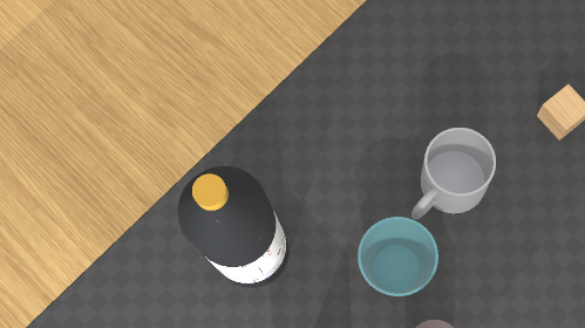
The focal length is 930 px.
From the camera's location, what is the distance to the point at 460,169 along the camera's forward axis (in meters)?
1.130

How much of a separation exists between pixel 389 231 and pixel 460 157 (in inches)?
5.75

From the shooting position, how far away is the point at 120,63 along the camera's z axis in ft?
6.204

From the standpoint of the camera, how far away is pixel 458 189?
1.123 metres

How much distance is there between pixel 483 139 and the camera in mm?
1049

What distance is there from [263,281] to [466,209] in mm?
258

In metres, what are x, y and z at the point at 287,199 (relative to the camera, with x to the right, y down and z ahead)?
(-0.006, 0.044, 1.142)

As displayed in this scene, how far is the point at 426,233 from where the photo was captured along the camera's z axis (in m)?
1.027

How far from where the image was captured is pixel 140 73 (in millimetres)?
1882

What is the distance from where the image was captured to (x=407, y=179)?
1136mm

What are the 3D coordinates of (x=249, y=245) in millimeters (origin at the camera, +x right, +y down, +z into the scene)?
(-42, 79, 895)

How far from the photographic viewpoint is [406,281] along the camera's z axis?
1098mm

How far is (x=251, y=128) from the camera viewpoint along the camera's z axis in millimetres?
1171

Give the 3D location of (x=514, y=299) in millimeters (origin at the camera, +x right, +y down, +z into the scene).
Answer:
(264, 162, 1086)
